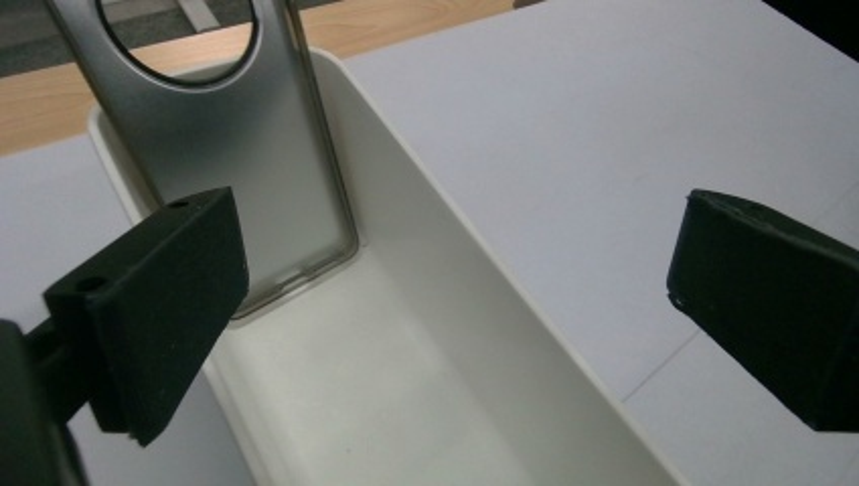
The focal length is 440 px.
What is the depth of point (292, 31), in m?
0.181
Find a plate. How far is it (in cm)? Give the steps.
Pixel: (227, 152)
Opposite edges: (130, 165), (315, 81)
Apparent span = √((315 - 130)² + (165 - 81)²) = 203 px
True span ≈ 8.0 cm
Depth = focal length × true span / apparent span = 440 × 8.0 / 203 = 17.3 cm
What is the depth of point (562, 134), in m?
0.329
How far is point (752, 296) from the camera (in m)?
0.072
